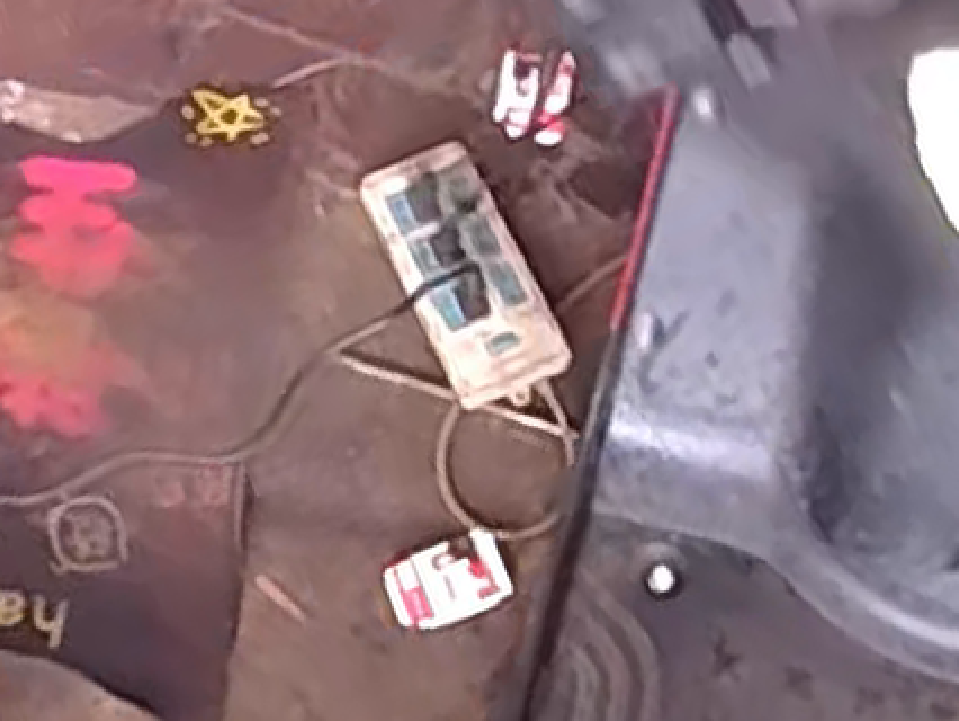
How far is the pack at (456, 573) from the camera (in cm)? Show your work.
Endpoints: (389, 607), (506, 561)
Physical span ≈ 8.8 cm
Span in the image = √((506 - 389)² + (607 - 561)²) = 126 px
Focal length ≈ 1650 px
Depth = focal length × physical span / span in the image = 1650 × 8.8 / 126 = 115.2 cm
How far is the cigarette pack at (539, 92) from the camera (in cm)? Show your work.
Endpoints: (542, 53), (542, 149)
Physical span ≈ 7.3 cm
Span in the image = 149 - 53 = 96 px
Depth = focal length × physical span / span in the image = 1650 × 7.3 / 96 = 125.5 cm
